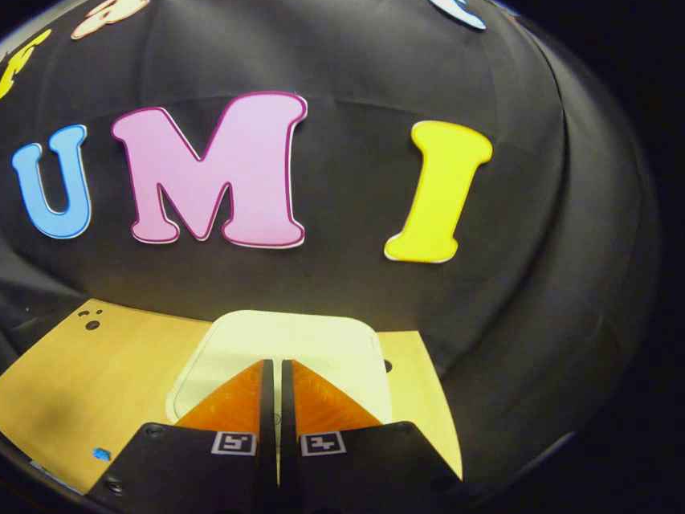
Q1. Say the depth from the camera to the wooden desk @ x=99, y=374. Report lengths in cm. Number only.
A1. 34.2

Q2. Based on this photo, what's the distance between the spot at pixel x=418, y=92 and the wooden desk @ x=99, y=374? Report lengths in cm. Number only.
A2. 92.1

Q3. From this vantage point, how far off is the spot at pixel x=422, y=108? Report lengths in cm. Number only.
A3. 33.0

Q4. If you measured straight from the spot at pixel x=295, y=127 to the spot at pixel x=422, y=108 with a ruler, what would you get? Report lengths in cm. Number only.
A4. 20.4

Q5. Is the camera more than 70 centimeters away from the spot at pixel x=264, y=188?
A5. No

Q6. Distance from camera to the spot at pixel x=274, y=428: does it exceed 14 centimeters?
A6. No

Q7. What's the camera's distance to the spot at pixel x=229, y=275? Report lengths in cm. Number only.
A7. 48.4

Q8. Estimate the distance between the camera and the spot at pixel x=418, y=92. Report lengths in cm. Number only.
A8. 31.6

